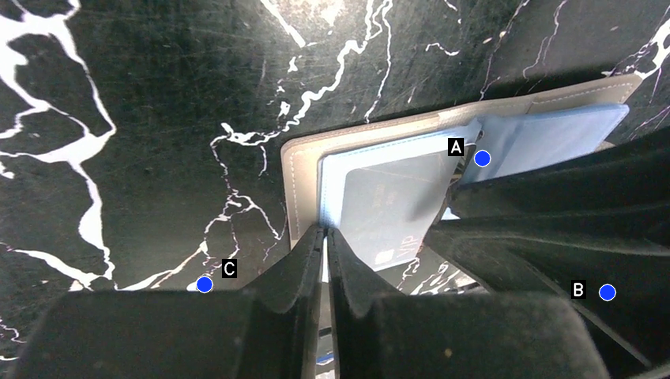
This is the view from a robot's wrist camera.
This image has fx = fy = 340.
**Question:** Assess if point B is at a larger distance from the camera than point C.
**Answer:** No.

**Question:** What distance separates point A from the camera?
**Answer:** 0.146 m.

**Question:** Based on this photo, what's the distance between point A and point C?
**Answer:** 0.137 m.

